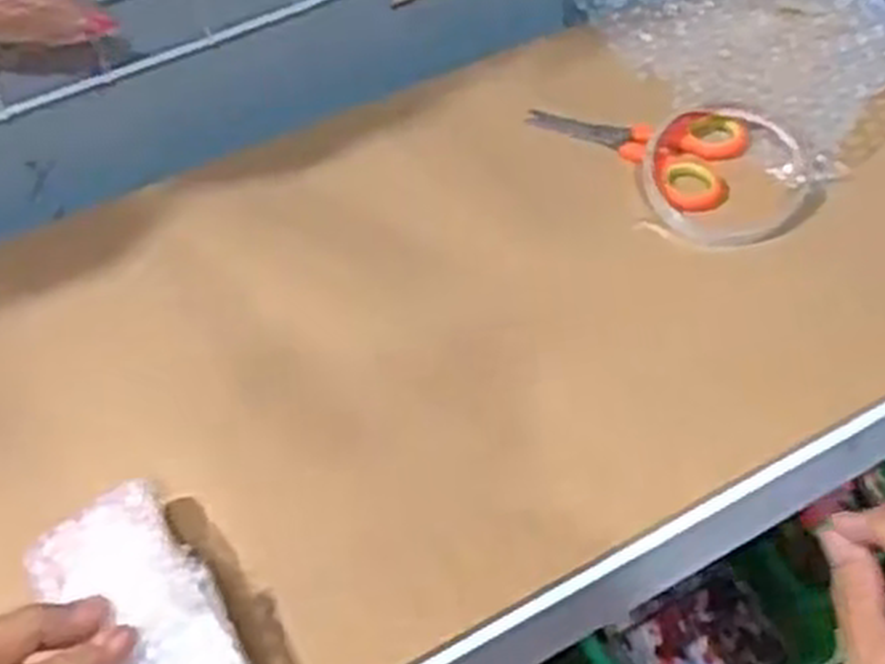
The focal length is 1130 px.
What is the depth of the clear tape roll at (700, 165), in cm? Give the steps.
Edges: (639, 183), (816, 183)
Physical size ≈ 9.0 cm
Size in the image = 816 - 639 = 177 px
Depth = focal length * physical size / size in the image = 1130 * 9.0 / 177 = 57.5 cm
